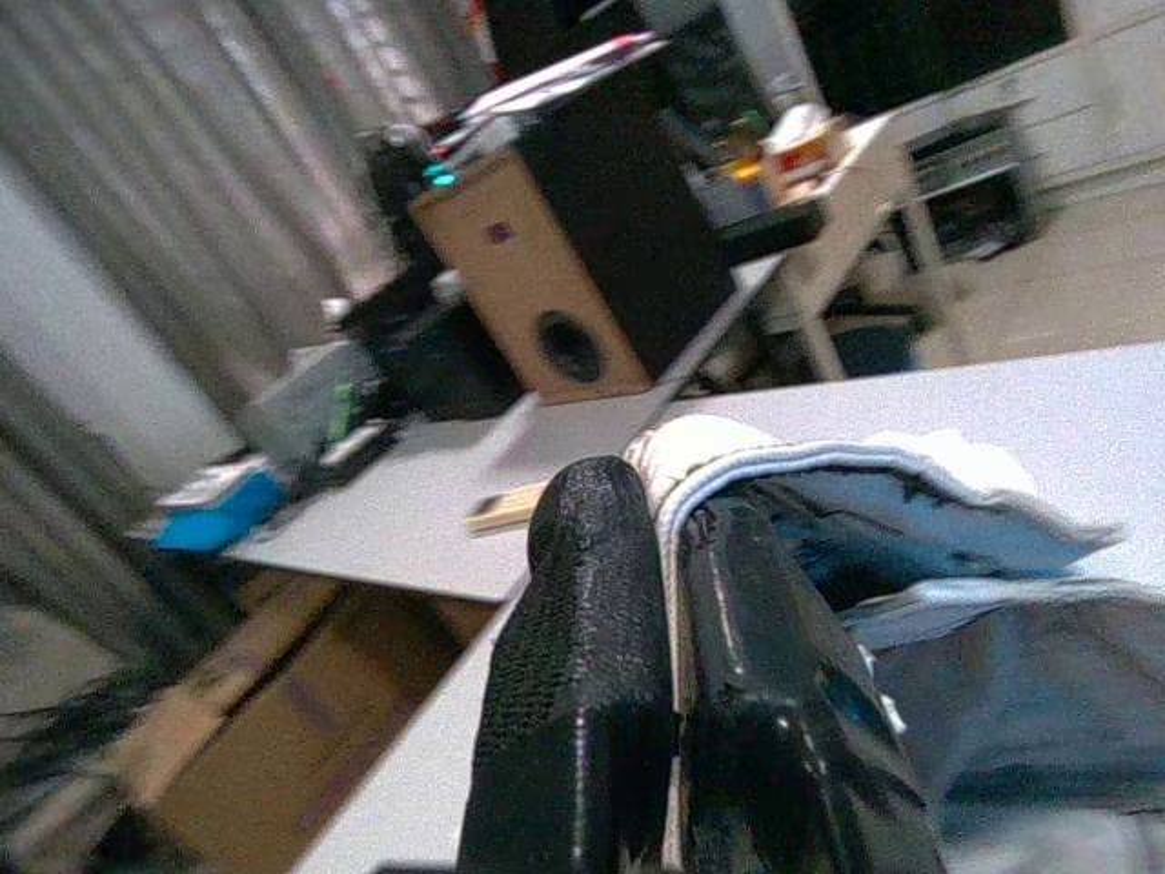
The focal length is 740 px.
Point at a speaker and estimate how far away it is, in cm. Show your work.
Position in the image: (576, 235)
Edge pixels: (521, 133), (671, 359)
Apparent size = sqrt((671 - 521)^2 + (359 - 133)^2) = 271 px
Physical size ≈ 31.2 cm
Depth = focal length * physical size / apparent size = 740 * 31.2 / 271 = 85.2 cm
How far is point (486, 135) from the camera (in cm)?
81.8
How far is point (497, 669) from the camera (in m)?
0.07
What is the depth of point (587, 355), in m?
0.92
